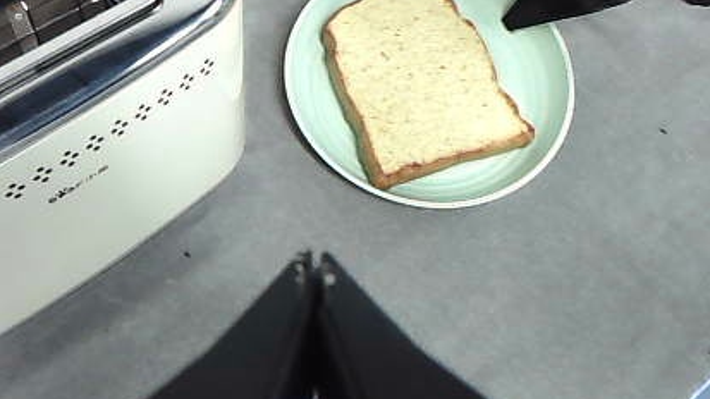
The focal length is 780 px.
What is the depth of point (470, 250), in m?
0.51
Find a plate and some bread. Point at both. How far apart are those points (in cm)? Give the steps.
Plate: at (532, 55), depth ≈ 59.5 cm
Bread: at (428, 107), depth ≈ 54.4 cm
Gap in the image plane ≈ 9.5 cm
Depth gap = 59.5 − 54.4 = 5.1 cm
Total distance = √(gap in the image plane² + depth gap²) = √(9.5² + 5.1²) = 10.8 cm
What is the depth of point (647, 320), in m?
0.49
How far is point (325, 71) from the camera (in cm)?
57.9
